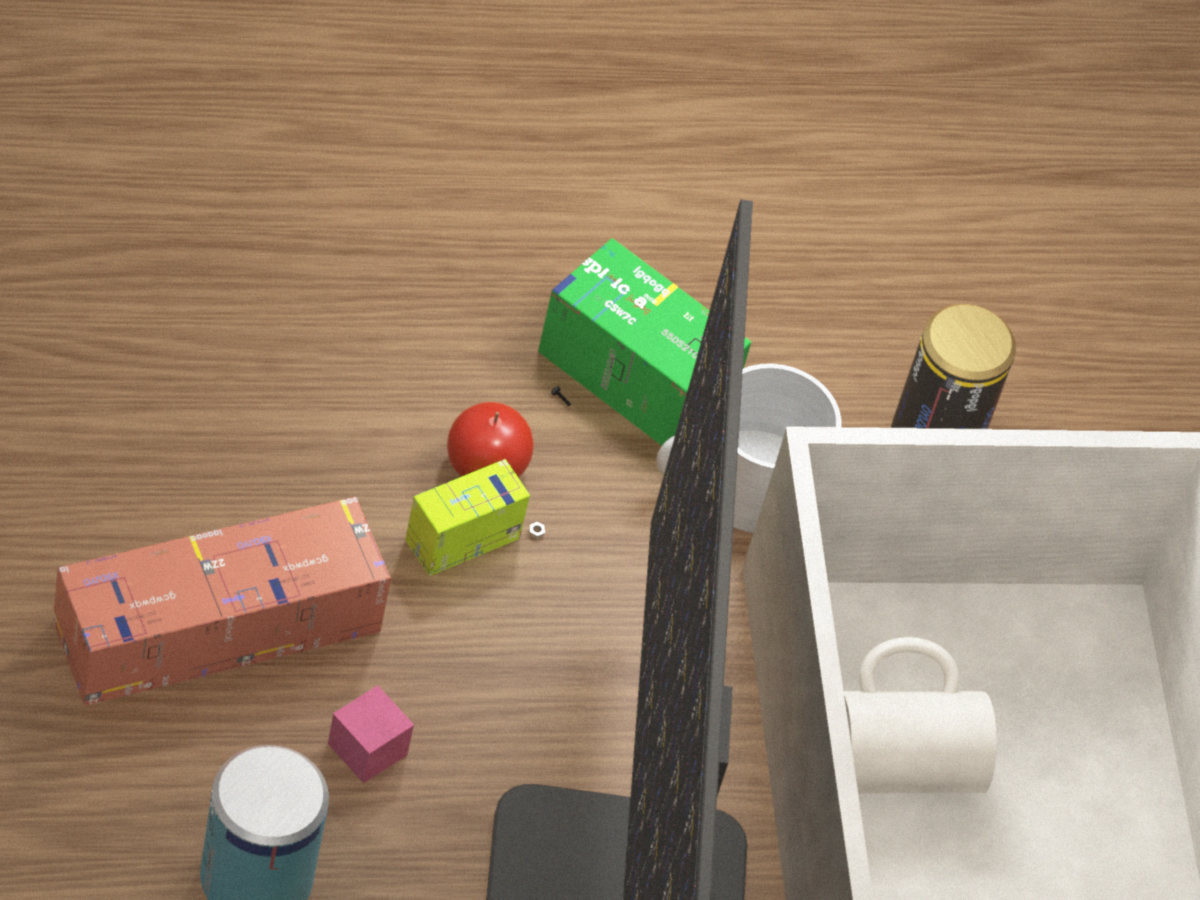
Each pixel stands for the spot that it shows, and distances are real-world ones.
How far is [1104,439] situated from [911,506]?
140 millimetres

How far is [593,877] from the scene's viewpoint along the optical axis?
2.915 m

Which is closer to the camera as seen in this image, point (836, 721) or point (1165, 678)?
point (836, 721)

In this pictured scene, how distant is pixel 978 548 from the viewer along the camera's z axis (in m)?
3.073

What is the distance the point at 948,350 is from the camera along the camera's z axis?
10.086 feet

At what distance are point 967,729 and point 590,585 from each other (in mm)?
289

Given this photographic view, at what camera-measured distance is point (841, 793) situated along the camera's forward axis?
9.158 feet

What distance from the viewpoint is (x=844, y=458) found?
2.968 m

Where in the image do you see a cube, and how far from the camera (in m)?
(370, 734), 2.921 m

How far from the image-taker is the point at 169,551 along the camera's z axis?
2947 mm

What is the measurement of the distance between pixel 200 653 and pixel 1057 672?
598 millimetres

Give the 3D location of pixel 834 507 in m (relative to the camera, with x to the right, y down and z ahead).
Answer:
(0.160, 0.039, 3.015)

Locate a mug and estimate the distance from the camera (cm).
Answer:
[920,730], 294.9 cm

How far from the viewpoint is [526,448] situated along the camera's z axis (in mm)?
3070

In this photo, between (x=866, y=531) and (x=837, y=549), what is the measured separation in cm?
2.7

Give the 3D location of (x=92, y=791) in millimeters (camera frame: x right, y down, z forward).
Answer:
(-333, 224, 2908)

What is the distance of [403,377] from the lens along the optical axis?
3143 mm

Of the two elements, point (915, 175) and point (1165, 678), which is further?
point (915, 175)

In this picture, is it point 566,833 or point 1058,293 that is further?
point 1058,293
